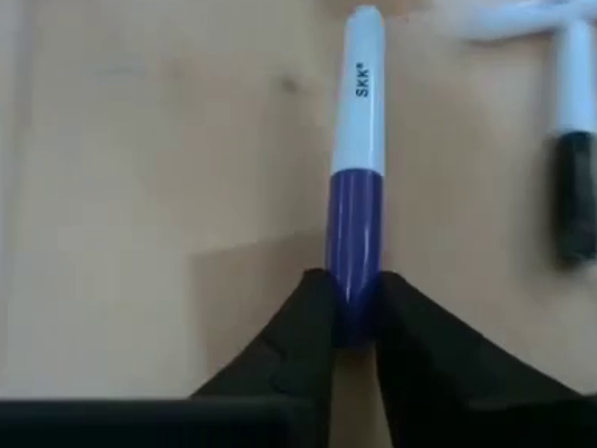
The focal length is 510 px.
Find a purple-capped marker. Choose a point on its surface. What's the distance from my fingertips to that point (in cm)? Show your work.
Where the fingertips would meet: pixel (356, 299), depth ≈ 11.0 cm
Purple-capped marker: pixel (353, 212), depth ≈ 10.3 cm
Ahead = object depth − fingertip depth = 10.3 − 11.0 = -0.7 cm
Right of the fingertips ≈ -0.1 cm
Down from the fingertips ≈ -1.9 cm
Distance = √(ahead² + right² + down²) = √((-0.7)² + (-0.1)² + (-1.9)²) = 2.0 cm
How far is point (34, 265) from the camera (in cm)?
10.7
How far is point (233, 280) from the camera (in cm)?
10.6
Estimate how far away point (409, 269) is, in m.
0.108
